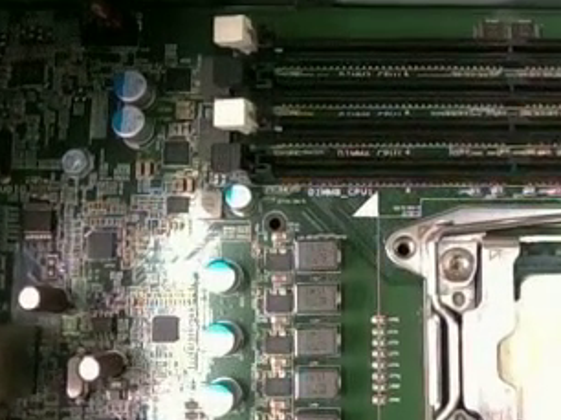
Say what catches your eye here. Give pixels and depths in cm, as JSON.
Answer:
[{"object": "lowered cpu cover", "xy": [459, 364], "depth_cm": 16.9}]

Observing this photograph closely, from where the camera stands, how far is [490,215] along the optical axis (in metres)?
0.18

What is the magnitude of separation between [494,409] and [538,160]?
6.3 centimetres

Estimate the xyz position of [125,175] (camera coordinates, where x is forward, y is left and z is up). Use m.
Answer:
(0.191, 0.038, 0.009)

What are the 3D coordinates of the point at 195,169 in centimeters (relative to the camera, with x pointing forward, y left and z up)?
(18.9, 2.1, 1.0)

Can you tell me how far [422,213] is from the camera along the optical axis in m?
0.18

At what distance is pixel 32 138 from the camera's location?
195 mm

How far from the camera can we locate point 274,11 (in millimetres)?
192

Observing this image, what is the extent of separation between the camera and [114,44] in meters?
0.20

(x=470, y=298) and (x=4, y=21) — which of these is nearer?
(x=470, y=298)

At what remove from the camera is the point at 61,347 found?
0.613 feet

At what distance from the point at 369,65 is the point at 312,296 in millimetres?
60

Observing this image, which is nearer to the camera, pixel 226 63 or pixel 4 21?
pixel 226 63

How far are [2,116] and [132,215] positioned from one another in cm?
4.2

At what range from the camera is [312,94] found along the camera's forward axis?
0.604ft

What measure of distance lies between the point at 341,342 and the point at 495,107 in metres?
0.07

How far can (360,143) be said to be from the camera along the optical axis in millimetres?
183
